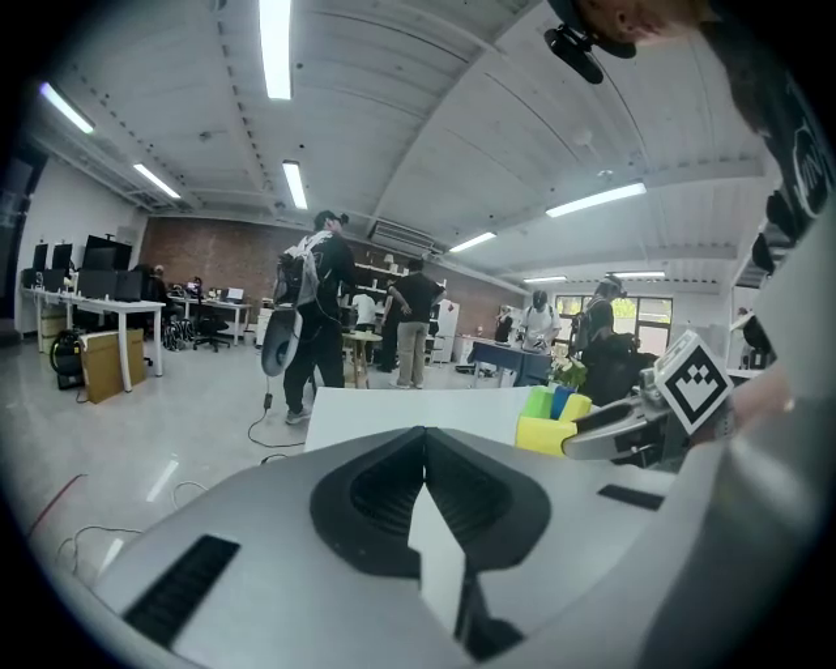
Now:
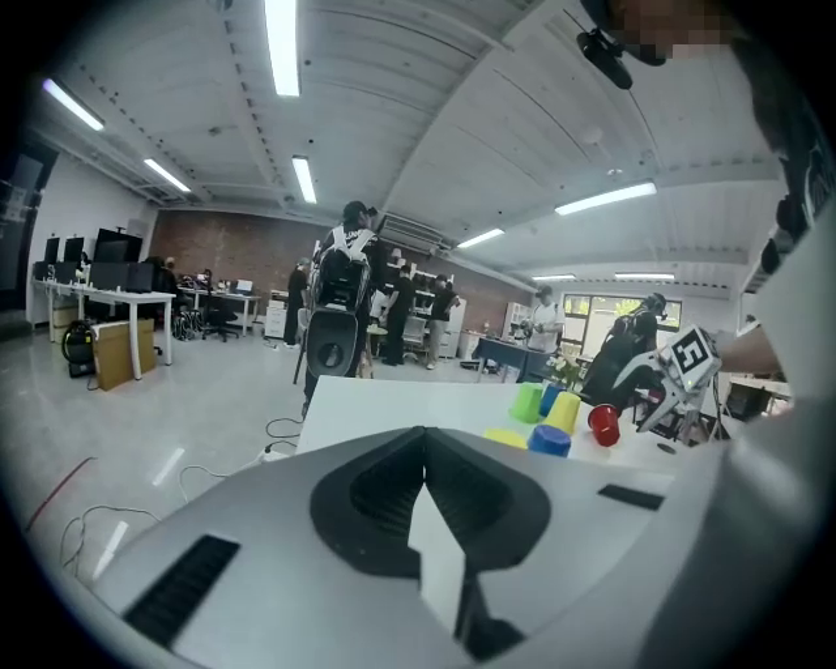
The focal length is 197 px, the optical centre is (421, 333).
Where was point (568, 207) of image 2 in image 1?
[559, 209]
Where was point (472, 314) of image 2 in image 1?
[465, 318]
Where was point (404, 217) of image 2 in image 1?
[395, 222]
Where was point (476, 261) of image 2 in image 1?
[468, 266]
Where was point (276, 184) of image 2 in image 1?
[266, 190]
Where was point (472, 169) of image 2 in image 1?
[463, 173]
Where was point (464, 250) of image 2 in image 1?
[456, 254]
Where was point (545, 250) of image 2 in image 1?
[536, 252]
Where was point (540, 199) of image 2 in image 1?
[531, 202]
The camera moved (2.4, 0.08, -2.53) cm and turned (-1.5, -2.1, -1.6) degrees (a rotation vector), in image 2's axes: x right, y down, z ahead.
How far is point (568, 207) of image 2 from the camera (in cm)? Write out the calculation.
Match in image 1: (559, 209)
Lens distortion: too large to triangulate
Depth by eye ≈ 173.7 cm
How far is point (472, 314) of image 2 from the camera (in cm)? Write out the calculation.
Match in image 1: (465, 318)
Lens distortion: small
Corrected for the turn = (465, 318) rotated by (1.5, 2.1, 1.6) degrees = (473, 314)
Parallax in x = 473 - 472 = 1 px, too small to triangulate
Depth by eye ≈ 491.2 cm
